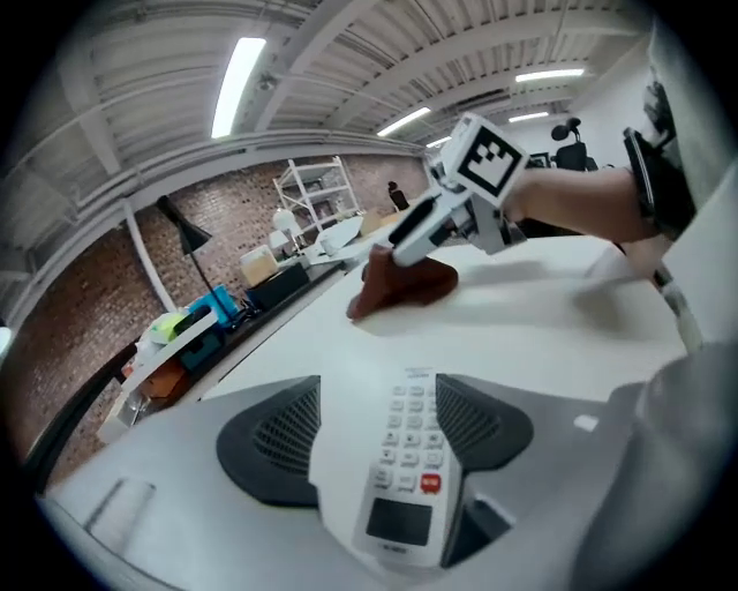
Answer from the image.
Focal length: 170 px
Depth reading at the cloth near x=403, y=283? Tell me briefly.
Answer:
I'd say 25.7 cm.
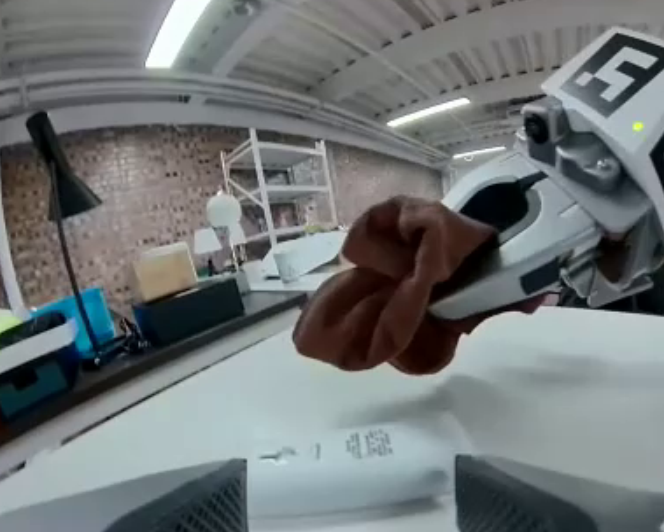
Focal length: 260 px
Depth reading at the cloth near x=391, y=310? Tell me briefly.
Answer:
I'd say 13.5 cm.
